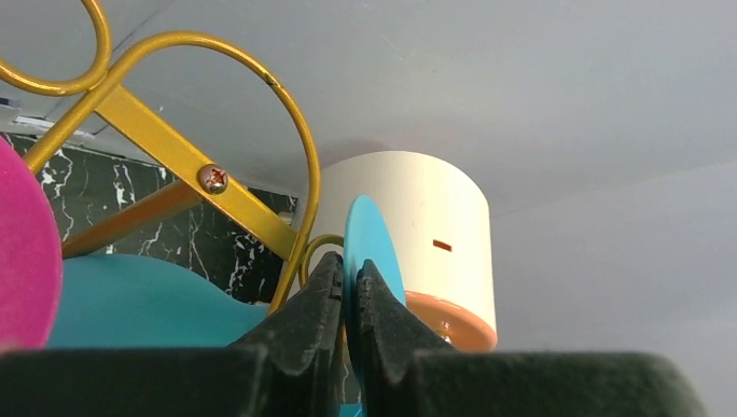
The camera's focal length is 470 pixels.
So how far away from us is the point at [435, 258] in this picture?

44.4 centimeters

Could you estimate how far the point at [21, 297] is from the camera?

8.5 centimeters

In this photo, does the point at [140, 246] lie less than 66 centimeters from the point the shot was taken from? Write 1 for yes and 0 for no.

1

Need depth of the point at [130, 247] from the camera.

45.0 centimeters

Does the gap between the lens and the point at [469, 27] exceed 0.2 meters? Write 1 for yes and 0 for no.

1

